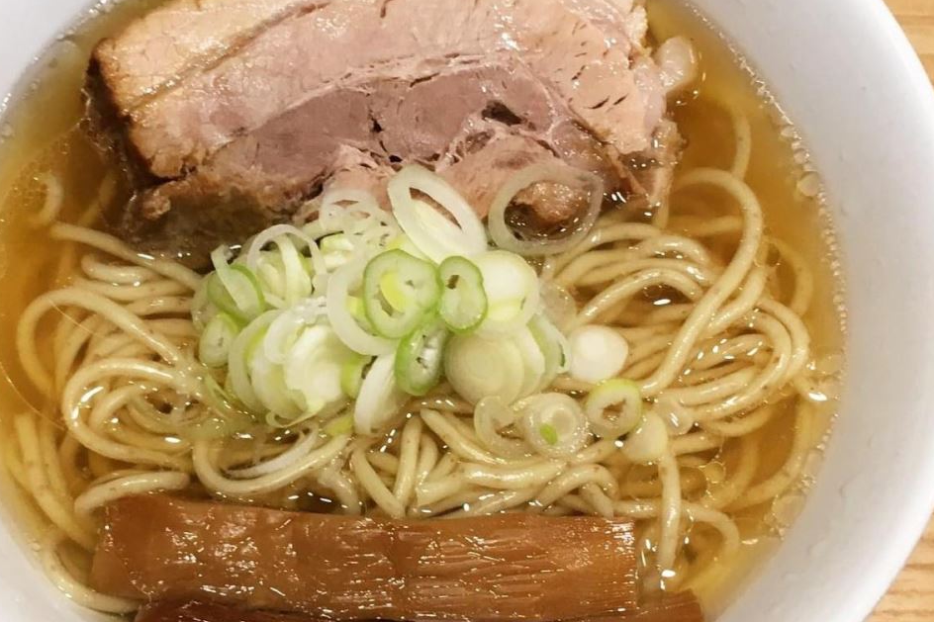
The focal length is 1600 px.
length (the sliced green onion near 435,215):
23 mm
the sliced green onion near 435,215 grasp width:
13 mm
